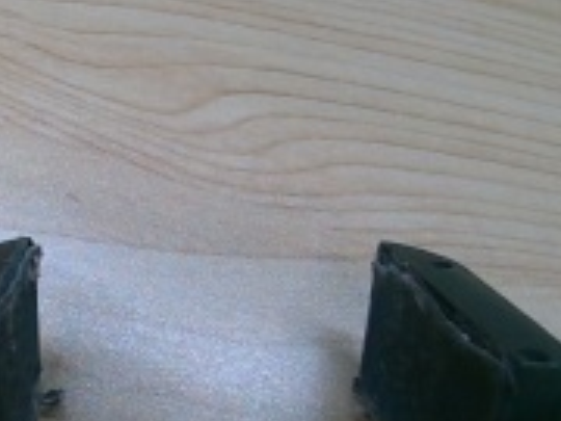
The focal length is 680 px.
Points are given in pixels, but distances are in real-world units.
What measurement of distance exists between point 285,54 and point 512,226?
0.186ft

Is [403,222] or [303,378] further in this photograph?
[403,222]

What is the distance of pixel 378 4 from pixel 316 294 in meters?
0.077

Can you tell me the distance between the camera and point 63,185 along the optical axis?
12.1 cm

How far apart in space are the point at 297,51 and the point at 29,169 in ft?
0.206

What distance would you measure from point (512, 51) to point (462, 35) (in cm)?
1.1

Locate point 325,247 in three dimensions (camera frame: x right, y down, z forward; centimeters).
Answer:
(0.7, 0.7, 12.4)

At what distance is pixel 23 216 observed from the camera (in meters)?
0.116

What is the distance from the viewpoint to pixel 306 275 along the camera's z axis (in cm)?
12.0

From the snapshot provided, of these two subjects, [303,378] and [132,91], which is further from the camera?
[132,91]

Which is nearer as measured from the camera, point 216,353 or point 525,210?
point 216,353

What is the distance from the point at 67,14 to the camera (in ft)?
0.481

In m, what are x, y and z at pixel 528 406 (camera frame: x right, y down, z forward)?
(0.023, 0.019, 0.069)

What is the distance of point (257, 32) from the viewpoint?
0.152 m

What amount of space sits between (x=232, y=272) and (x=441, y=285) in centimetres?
4.4

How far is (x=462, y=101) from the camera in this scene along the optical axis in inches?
5.90

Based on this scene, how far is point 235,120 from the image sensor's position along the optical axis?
137 millimetres

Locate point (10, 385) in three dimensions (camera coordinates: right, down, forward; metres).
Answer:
(-0.031, 0.020, 0.074)

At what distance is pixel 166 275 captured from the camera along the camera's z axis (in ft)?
0.377

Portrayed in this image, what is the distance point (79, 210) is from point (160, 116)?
1.06 inches

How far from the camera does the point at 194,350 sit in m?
0.108
